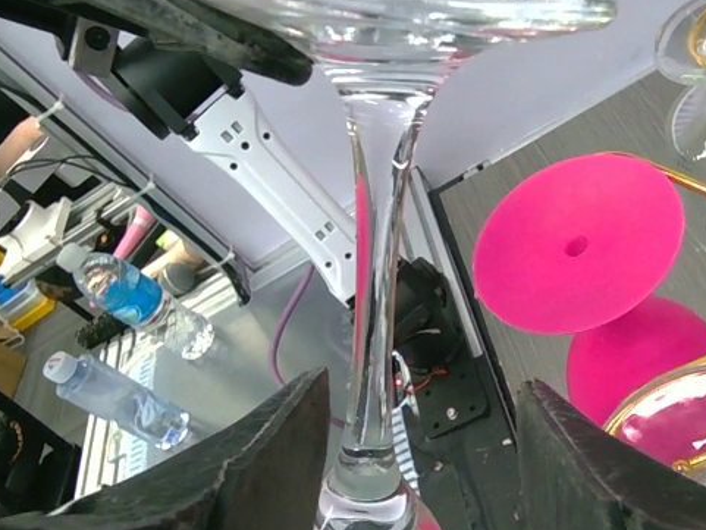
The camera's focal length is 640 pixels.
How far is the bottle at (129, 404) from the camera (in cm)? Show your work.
Physical span: about 18.5 cm
Endpoints: (47, 362), (187, 434)
Span in pixels = sqrt((187 - 47)^2 + (434 - 362)^2) = 157 px
Distance = focal length * physical span / span in pixels = 640 * 18.5 / 157 = 75.4 cm
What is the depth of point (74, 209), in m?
1.354
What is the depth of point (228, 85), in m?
0.470
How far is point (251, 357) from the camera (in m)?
0.831
